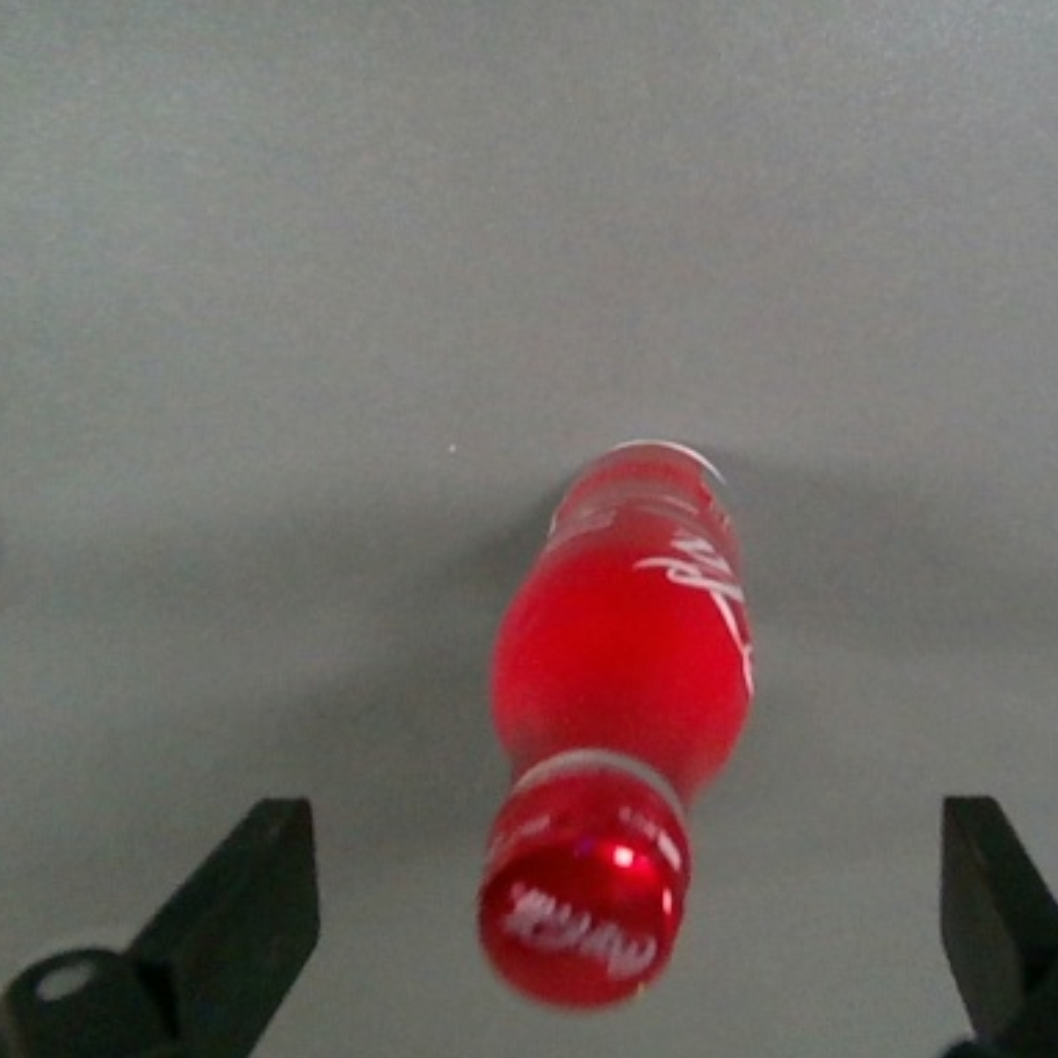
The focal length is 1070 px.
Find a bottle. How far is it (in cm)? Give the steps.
Location: (625, 636)
Edge pixels: (495, 717), (738, 732)
Size in the image = sqrt((738 - 495)^2 + (732 - 717)^2) = 243 px
True size: about 4.2 cm
Distance = focal length * true size / size in the image = 1070 * 4.2 / 243 = 18.5 cm
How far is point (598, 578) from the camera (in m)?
0.19
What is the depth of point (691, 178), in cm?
28.7
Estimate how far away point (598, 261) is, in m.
0.29
